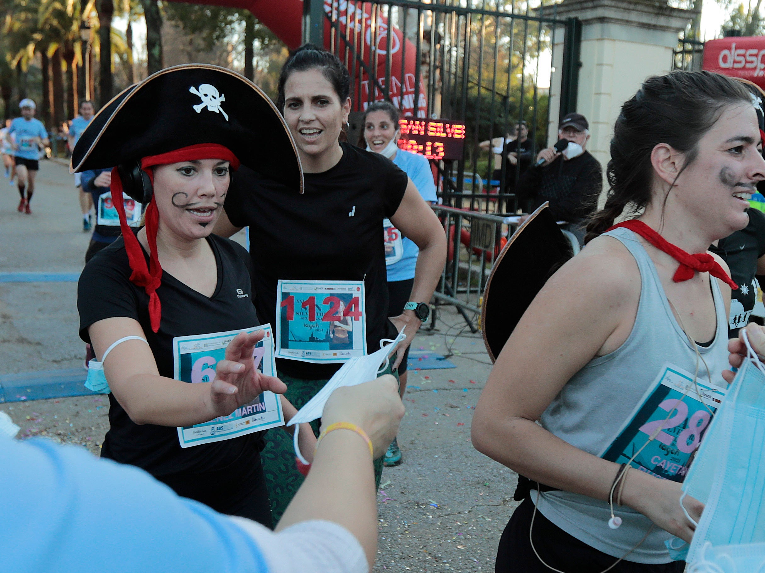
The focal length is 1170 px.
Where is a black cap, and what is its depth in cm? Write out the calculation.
Pixel: (191, 123)
Edge pixels: (90, 120), (286, 125)
Apparent span = sqrt((286 - 90)^2 + (125 - 120)^2) = 196 px
True span: about 35.5 cm
Distance = focal length * true span / apparent span = 1170 * 35.5 / 196 = 211.9 cm
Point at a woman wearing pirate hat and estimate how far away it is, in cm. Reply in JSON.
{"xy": [202, 376], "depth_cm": 209.7}
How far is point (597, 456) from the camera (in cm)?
176.8
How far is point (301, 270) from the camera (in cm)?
269.3
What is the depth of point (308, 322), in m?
2.712
